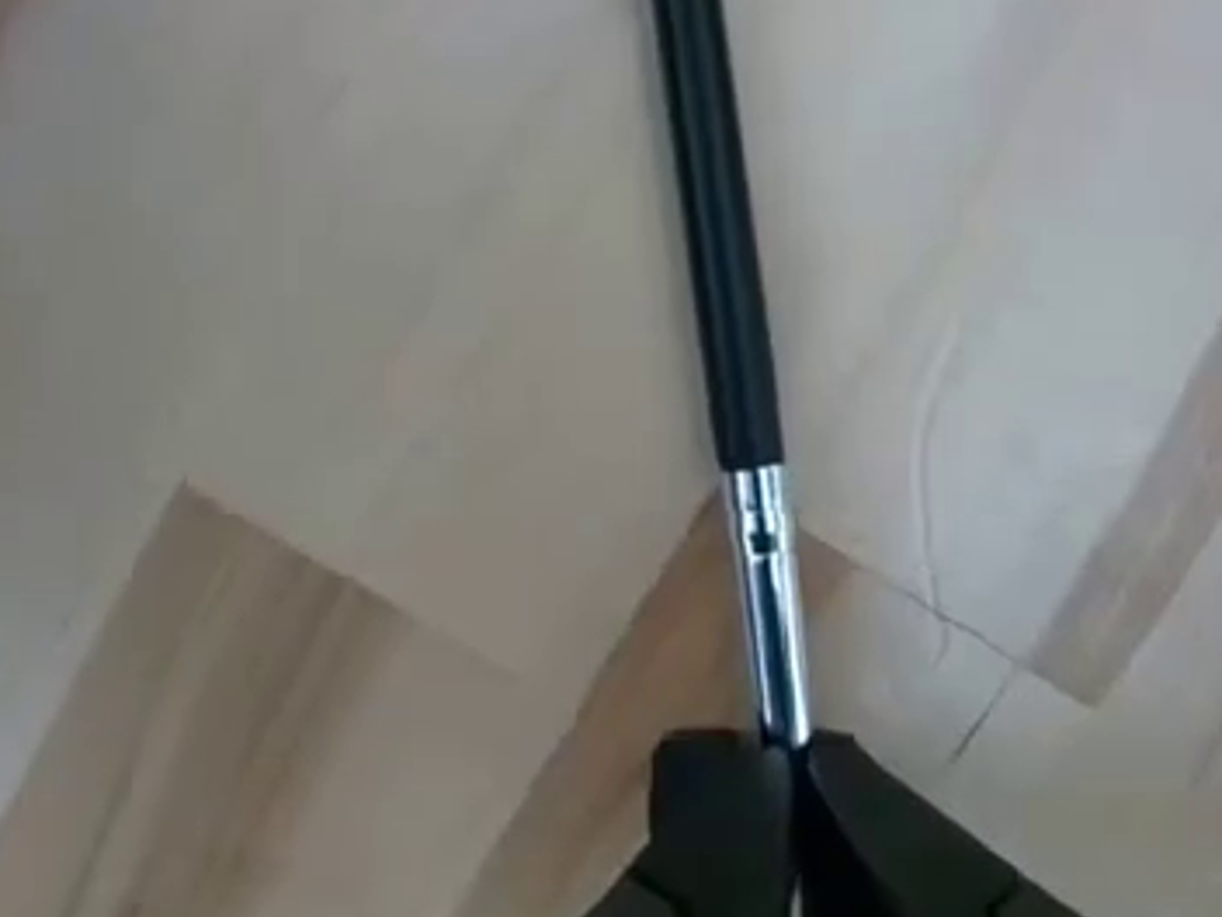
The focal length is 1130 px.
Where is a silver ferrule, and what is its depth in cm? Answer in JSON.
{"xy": [762, 515], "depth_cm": 9.1}
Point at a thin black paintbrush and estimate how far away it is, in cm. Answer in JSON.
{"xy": [699, 15], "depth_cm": 8.4}
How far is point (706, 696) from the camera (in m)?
0.094
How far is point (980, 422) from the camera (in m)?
0.091
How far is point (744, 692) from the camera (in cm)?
9.4
